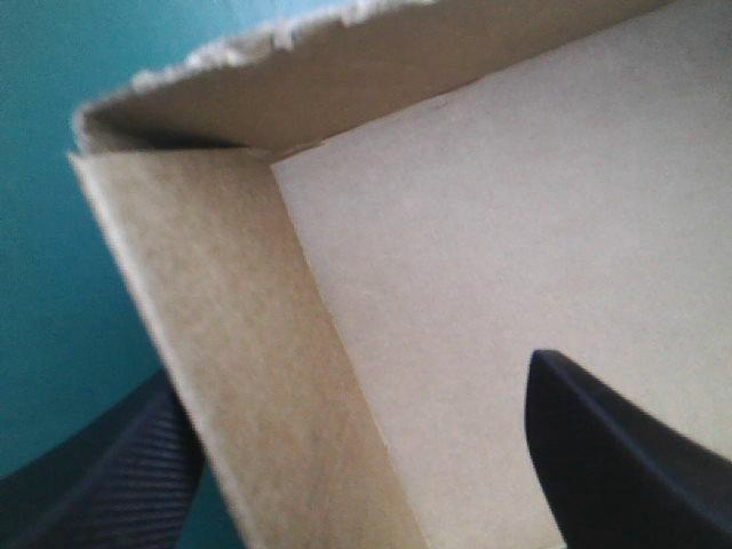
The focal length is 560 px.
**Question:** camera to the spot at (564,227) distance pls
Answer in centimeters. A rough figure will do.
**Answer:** Approximately 21 centimeters.

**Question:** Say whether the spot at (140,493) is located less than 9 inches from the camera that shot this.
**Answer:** Yes.

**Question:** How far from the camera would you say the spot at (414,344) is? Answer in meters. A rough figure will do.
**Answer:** Approximately 0.21 meters.

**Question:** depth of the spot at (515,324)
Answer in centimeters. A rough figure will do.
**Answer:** Approximately 21 centimeters.

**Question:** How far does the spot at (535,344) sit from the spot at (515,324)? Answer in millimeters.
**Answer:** Approximately 11 millimeters.

